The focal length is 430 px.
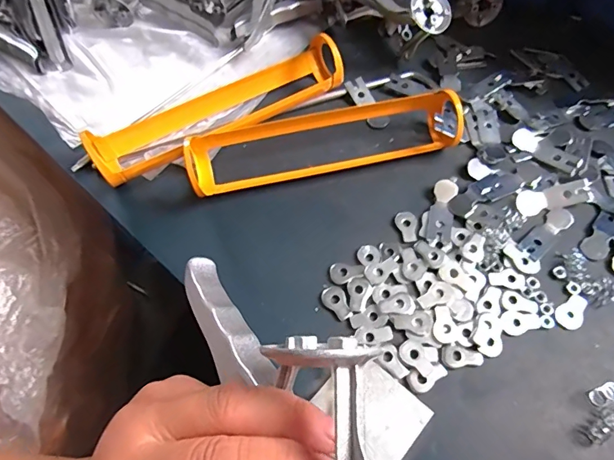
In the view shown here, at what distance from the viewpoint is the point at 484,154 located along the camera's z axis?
39.7 centimetres

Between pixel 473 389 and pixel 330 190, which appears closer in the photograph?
pixel 473 389

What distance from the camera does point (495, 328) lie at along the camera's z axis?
0.32 metres

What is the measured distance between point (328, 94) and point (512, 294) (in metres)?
0.26

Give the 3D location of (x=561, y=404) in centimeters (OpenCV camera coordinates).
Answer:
(18.1, 12.4, 29.7)

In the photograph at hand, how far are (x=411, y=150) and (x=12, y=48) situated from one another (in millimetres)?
438

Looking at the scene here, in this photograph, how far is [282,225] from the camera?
38.2 centimetres

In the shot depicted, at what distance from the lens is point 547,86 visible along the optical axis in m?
0.43

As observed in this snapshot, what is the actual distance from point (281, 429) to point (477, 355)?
0.21m

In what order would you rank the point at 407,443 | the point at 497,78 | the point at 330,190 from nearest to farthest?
the point at 407,443 < the point at 330,190 < the point at 497,78

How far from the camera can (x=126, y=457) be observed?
15.4 centimetres

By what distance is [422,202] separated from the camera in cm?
38.1

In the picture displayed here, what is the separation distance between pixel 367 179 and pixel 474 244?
0.11 metres

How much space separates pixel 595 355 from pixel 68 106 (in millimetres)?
525

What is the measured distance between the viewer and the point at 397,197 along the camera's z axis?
38.6 cm

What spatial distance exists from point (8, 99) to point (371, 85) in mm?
378

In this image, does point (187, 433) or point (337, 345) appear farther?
point (337, 345)

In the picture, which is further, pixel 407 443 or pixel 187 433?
pixel 407 443

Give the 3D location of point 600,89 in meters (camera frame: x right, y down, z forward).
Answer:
(0.305, -0.146, 0.431)

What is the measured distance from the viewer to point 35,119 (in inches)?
17.77

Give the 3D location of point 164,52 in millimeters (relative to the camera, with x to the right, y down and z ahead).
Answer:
(-156, -196, 489)

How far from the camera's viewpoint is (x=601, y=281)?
33.1 cm

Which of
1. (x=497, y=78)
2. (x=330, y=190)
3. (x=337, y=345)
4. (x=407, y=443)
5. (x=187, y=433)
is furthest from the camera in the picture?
(x=497, y=78)
